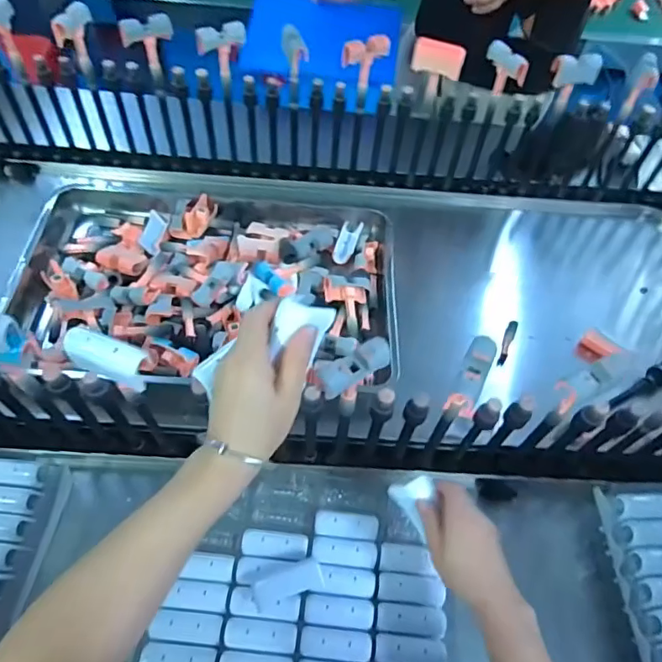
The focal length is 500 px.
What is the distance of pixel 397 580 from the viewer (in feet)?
1.770

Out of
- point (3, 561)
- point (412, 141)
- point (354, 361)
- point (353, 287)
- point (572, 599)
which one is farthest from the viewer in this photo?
point (412, 141)

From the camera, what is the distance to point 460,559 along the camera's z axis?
0.432 metres

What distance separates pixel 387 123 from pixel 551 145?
307mm

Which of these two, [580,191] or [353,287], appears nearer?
[353,287]

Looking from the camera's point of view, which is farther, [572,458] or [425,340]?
[425,340]

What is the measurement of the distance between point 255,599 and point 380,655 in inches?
5.70

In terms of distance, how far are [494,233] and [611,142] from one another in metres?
0.248

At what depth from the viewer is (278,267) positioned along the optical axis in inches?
33.15

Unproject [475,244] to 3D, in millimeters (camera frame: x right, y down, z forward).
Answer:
(302, -176, 1073)

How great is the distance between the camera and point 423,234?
110.6 centimetres

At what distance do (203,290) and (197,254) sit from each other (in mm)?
82

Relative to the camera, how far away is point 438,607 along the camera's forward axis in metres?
0.531

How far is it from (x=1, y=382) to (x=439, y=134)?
2.600 ft

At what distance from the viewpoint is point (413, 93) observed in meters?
0.896

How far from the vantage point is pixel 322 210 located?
1000 millimetres

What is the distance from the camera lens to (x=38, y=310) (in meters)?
0.791

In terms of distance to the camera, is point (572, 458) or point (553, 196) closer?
point (572, 458)

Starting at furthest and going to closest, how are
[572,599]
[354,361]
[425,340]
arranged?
1. [425,340]
2. [572,599]
3. [354,361]

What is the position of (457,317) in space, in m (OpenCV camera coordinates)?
(0.284, -0.026, 1.132)

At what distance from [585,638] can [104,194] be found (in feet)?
3.342

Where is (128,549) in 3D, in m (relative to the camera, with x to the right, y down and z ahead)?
(-0.133, 0.144, 0.318)

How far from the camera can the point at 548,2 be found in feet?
3.599
